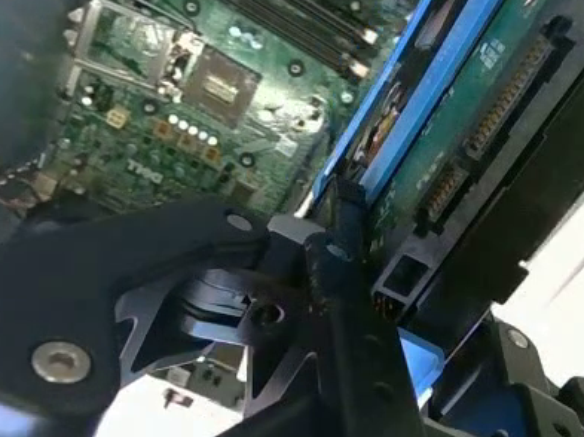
Measured across, the processor chip at (222,85) comes to 41 millimeters.
